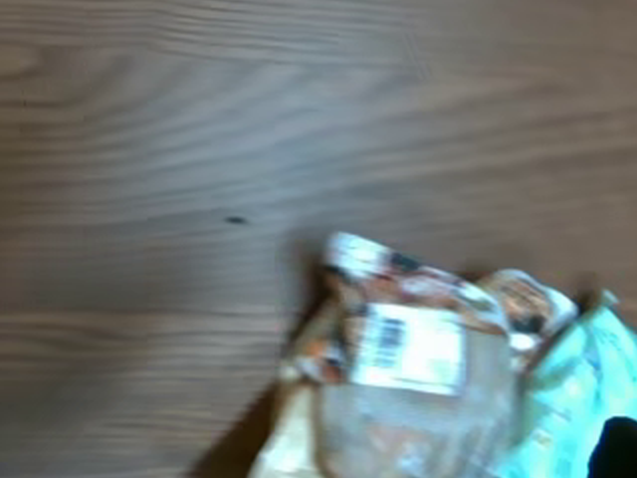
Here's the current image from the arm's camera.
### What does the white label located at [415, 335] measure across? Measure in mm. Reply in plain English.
The white label located at [415, 335] is roughly 37 millimeters across.

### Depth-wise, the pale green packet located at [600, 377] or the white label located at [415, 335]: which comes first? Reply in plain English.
Looking at the pale green packet located at [600, 377] and the white label located at [415, 335], the camera sits closer to the white label.

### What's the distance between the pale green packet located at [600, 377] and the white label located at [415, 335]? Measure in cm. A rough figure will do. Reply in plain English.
distance from the pale green packet located at [600, 377] to the white label located at [415, 335] is roughly 13 centimeters

